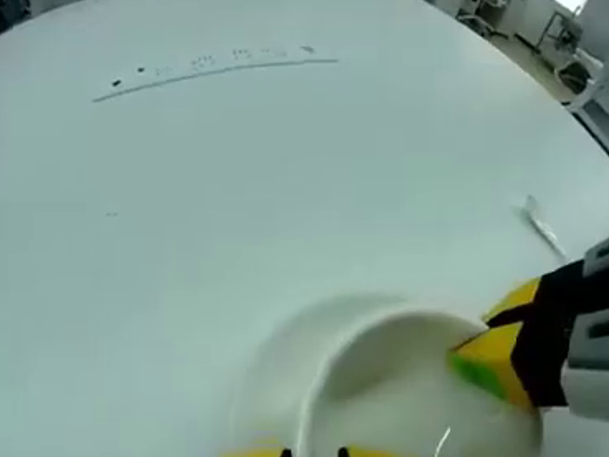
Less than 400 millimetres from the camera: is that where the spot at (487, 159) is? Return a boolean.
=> true
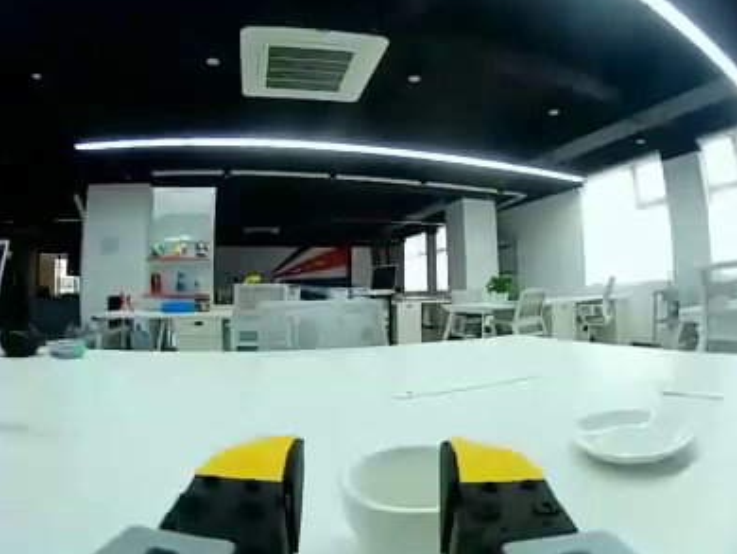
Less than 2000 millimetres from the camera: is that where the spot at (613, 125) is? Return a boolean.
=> false
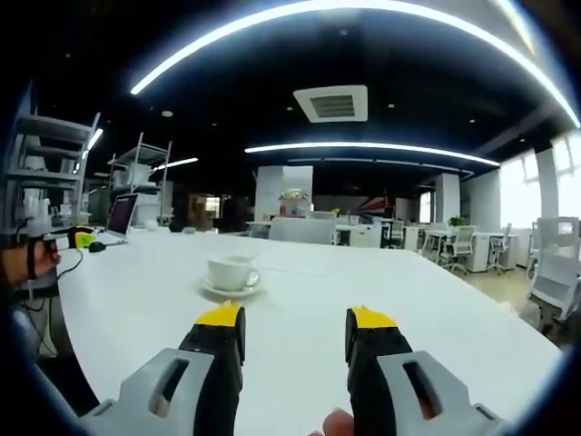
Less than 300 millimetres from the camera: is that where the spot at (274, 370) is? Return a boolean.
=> true
